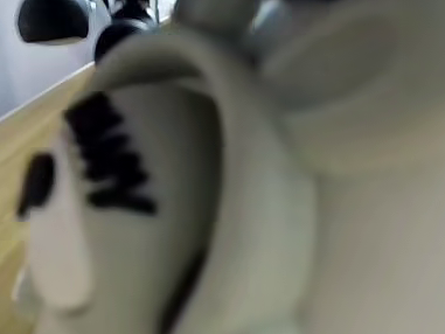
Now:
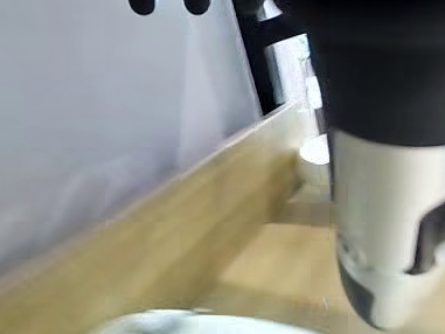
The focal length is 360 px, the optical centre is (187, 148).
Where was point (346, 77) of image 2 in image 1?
on the gripper
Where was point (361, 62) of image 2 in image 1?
on the gripper
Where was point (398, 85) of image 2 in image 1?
on the gripper
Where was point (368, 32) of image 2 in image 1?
on the gripper
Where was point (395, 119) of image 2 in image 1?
on the gripper
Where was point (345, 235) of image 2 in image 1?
moved
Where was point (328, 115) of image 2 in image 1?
on the gripper
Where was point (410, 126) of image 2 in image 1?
on the gripper
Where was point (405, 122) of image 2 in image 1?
on the gripper
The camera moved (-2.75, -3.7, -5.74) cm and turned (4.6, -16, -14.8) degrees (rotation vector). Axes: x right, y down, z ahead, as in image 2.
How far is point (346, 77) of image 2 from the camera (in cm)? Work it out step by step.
Same point in image 1: it moves with the camera, so can't triangulate
Depth by eye ≈ 7.1 cm
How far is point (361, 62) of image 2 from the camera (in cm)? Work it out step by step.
Same point in image 1: it moves with the camera, so can't triangulate
Depth by eye ≈ 6.6 cm
